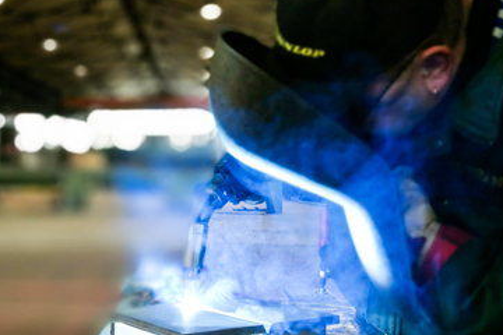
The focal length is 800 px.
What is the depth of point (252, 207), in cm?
90.1
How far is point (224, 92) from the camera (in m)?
0.823
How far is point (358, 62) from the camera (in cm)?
81.5
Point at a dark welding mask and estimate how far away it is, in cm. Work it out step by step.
Pixel: (312, 150)
Endpoints: (217, 46), (410, 303)
Span in pixels = √((410 - 217)² + (303 - 46)²) = 321 px
True span ≈ 31.9 cm
Depth = focal length · true span / span in pixels = 800 · 31.9 / 321 = 79.5 cm
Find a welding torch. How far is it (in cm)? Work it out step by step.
Pixel: (200, 226)
Endpoints: (185, 292), (231, 161)
Span in pixels = √((231 - 185)² + (292 - 161)²) = 139 px
True span ≈ 15.7 cm
Depth = focal length · true span / span in pixels = 800 · 15.7 / 139 = 90.4 cm
